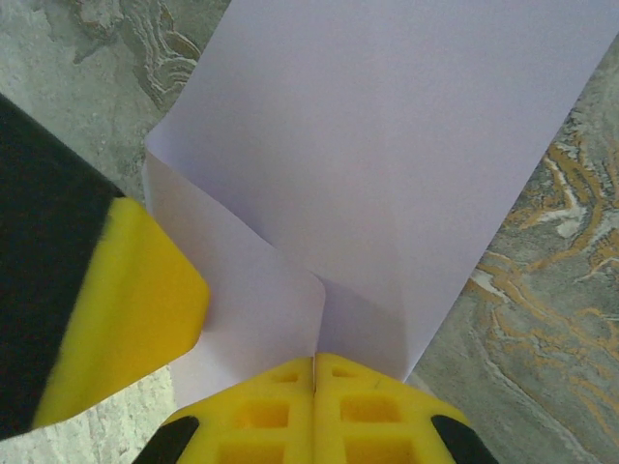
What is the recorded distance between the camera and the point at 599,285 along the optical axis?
8.2cm

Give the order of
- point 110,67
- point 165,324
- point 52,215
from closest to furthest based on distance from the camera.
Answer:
1. point 52,215
2. point 165,324
3. point 110,67

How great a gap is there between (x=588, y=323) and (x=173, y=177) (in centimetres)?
11.3

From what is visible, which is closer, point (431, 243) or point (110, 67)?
point (431, 243)

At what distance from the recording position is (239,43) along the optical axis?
0.11 m

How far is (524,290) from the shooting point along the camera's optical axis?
0.09 meters

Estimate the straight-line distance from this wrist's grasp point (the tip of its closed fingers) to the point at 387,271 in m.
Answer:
0.03

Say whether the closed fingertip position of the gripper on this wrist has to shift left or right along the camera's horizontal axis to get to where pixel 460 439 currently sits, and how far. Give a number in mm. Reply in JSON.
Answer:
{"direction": "right", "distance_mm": 21}

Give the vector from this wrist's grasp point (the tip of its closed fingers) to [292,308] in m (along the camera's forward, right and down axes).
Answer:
(0.006, -0.006, -0.015)

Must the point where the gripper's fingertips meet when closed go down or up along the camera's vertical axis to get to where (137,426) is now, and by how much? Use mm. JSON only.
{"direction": "down", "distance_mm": 22}

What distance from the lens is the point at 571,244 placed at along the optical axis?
8.4 cm

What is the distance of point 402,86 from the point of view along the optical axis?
3.85 inches

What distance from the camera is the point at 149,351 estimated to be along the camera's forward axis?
0.07 m

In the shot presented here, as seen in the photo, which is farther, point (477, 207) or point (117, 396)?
point (117, 396)

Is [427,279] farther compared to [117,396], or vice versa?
[117,396]

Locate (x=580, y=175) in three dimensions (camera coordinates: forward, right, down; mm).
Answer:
(85, 61, -13)

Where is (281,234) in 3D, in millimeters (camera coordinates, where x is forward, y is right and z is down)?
(103, -8, 1)

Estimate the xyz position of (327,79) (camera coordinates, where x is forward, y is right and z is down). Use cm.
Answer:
(10.4, 0.5, -4.2)

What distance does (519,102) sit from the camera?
90 mm

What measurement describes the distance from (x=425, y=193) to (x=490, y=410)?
53 millimetres

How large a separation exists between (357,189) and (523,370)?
0.06 m

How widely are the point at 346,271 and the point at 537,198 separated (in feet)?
0.16

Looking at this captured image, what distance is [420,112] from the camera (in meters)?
0.10

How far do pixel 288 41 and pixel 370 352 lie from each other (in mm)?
89

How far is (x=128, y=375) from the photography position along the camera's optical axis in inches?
2.56

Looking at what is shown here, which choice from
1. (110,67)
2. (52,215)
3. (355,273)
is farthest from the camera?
(110,67)
